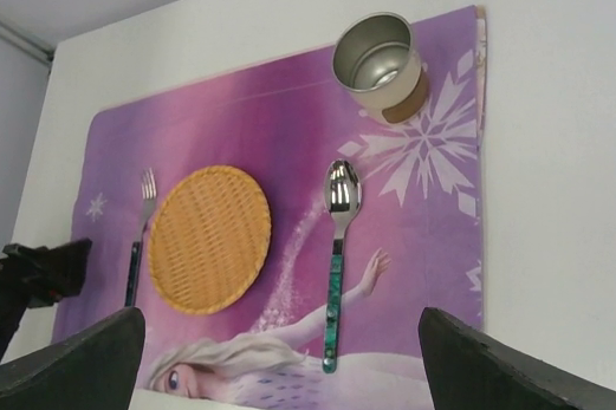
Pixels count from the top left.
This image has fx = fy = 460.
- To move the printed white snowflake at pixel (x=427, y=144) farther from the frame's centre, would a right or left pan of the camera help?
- left
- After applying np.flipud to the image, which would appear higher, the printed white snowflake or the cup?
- the printed white snowflake
